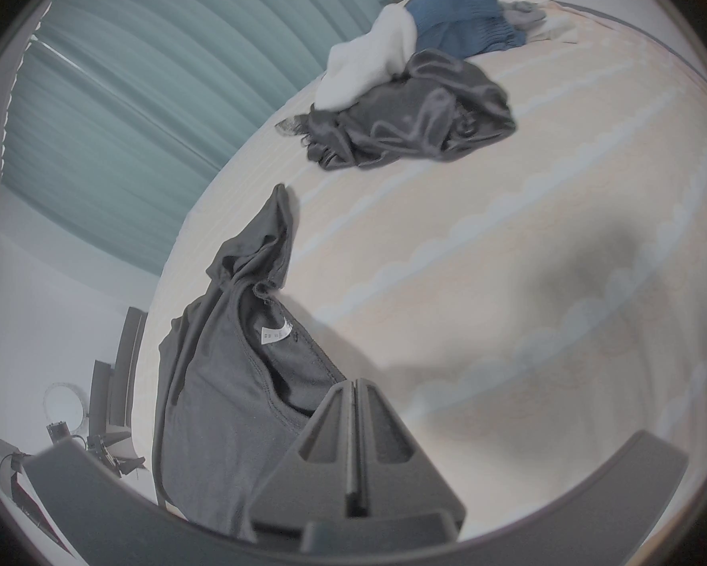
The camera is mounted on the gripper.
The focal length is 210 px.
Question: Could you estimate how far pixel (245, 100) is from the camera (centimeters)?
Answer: 91.7 centimeters

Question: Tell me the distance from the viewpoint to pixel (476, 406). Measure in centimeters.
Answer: 8.1 centimeters

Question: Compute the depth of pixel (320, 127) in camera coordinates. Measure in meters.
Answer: 0.195 meters

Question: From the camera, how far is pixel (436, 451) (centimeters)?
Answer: 8.1 centimeters

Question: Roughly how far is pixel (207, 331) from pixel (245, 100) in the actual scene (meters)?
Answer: 1.462 meters

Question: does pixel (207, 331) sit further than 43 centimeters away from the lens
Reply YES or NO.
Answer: NO

